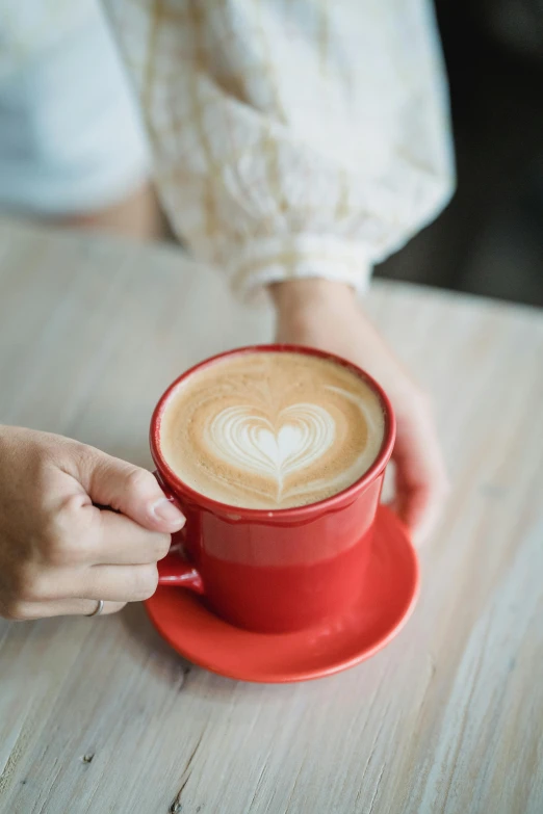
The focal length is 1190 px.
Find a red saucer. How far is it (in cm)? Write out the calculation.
Location: (304, 644)
Edge pixels: (179, 652), (416, 592)
Span in pixels = √((416 - 179)² + (652 - 592)²) = 244 px
True span ≈ 10.7 cm
Distance from the camera = focal length × true span / span in pixels = 1190 × 10.7 / 244 = 52.2 cm
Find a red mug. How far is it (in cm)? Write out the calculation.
Location: (277, 541)
Edge pixels: (196, 591), (393, 443)
Span in pixels = √((393 - 196)² + (591 - 443)²) = 246 px
True span ≈ 10.3 cm
Distance from the camera = focal length × true span / span in pixels = 1190 × 10.3 / 246 = 49.8 cm
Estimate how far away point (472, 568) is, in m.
0.561
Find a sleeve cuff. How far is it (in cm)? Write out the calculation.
Location: (299, 262)
Edge pixels: (229, 265), (369, 259)
Span in pixels = √((369 - 229)² + (265 - 259)²) = 140 px
True span ≈ 7.7 cm
Distance from the camera = focal length × true span / span in pixels = 1190 × 7.7 / 140 = 65.5 cm
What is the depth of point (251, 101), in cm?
64.8
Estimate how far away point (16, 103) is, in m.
0.852
